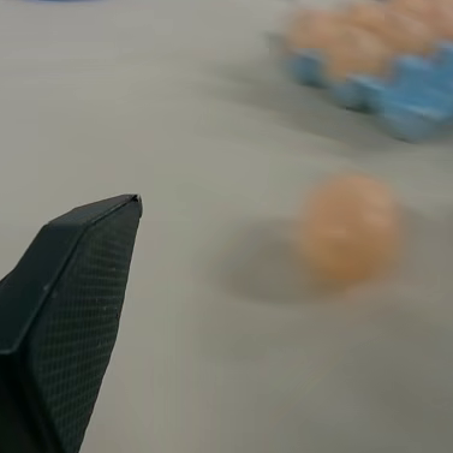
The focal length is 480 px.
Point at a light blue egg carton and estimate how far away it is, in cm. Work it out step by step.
Position in the image: (428, 95)
Edges: (410, 57), (414, 141)
Size in pixels = √((414 − 410)² + (141 − 57)²) = 84 px
True size ≈ 5.0 cm
Distance = focal length × true size / size in pixels = 480 × 5.0 / 84 = 28.6 cm
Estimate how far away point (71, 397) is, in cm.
6.8
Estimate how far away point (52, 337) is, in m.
0.063
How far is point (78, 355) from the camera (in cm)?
7.0
